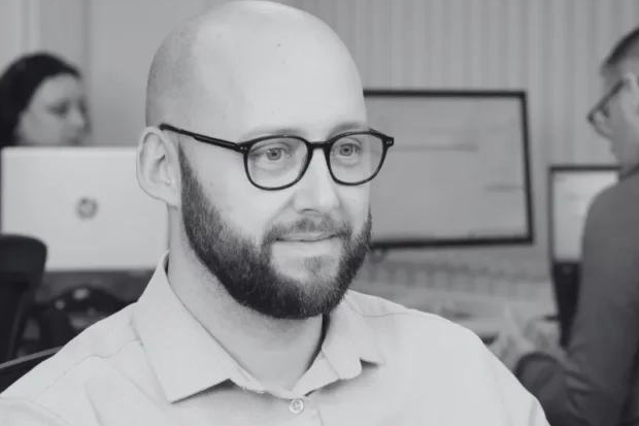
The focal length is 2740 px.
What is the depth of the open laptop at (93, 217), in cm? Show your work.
Edges: (0, 209), (165, 209)
True span ≈ 28.8 cm
Apparent span = 165 − 0 = 165 px
Depth = focal length × true span ÷ apparent span = 2740 × 28.8 ÷ 165 = 478.3 cm
